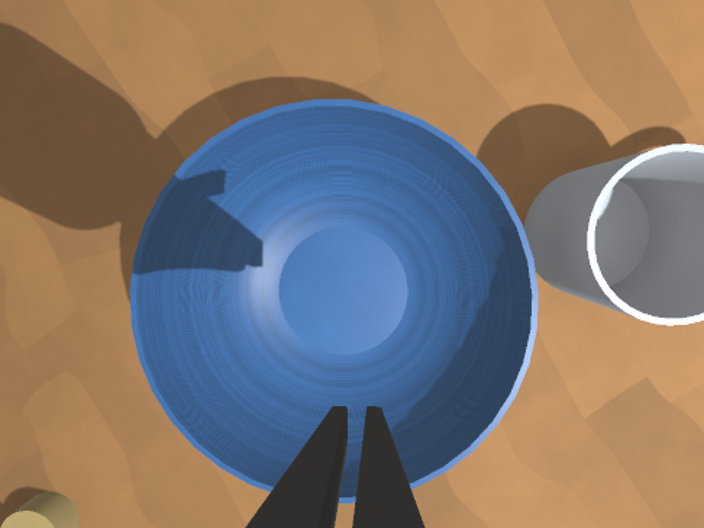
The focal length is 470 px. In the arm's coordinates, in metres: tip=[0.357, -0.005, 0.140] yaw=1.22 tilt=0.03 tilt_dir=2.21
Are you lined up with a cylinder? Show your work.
Cylinder: pixel (39, 525)
Spot straight below the gripper: (368, 328)
Error right in the picture: about -0.206 m
Error up in the picture: about -0.120 m
Picture right, in the arm's axes = (cos(yaw), sin(yaw)) = (cos(1.22), sin(1.22)) = (0.344, 0.939)
Picture up, in the arm's axes = (-sin(yaw), cos(yaw)) = (-0.939, 0.344)
Move = error right * picture right + error up * picture up = -0.206 * (0.344, 0.939) + (-0.120) * (-0.939, 0.344) = (0.042, -0.235) m
Goal = tip + move = (0.357, -0.005) + (0.042, -0.235) = (0.399, -0.240) m
Length of the move = sqrt(0.042^2 + (-0.235)^2) = 0.239 m
Lined up (within 0.02 m)? 0.239 >= 0.02, so no
